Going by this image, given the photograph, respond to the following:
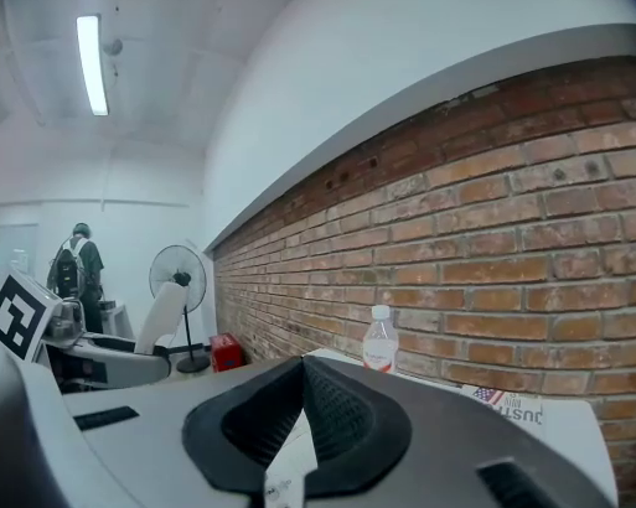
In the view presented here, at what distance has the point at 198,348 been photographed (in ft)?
7.079

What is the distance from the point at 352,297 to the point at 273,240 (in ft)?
1.980

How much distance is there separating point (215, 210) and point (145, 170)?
1.729 metres

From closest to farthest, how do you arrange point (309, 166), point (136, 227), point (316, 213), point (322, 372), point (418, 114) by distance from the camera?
point (322, 372) < point (418, 114) < point (309, 166) < point (316, 213) < point (136, 227)

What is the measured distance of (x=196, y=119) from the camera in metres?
2.000

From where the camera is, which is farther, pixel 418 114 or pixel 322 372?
pixel 418 114

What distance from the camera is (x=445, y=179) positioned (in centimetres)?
40.4

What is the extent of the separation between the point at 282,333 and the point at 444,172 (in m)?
0.965

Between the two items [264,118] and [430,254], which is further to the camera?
[264,118]

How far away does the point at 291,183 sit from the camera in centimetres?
78.6

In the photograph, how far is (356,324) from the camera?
58.5 cm

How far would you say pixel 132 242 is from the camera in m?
1.831

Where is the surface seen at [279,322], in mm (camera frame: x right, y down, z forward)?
(-206, 373, 958)

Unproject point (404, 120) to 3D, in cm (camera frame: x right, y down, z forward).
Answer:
(26.0, -39.3, 47.2)

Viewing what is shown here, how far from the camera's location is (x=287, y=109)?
0.692m

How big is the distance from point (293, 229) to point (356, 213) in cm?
36.7

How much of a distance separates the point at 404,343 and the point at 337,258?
349 millimetres

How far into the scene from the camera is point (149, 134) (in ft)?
6.389

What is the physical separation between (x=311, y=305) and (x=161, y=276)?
6.814ft

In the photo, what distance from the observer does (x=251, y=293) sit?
1274 millimetres

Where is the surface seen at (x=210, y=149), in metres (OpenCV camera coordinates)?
(-1.552, -1.573, 2.319)

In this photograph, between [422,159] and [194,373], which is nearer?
[422,159]

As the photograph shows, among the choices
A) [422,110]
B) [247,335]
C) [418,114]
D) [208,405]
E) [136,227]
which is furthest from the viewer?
[136,227]
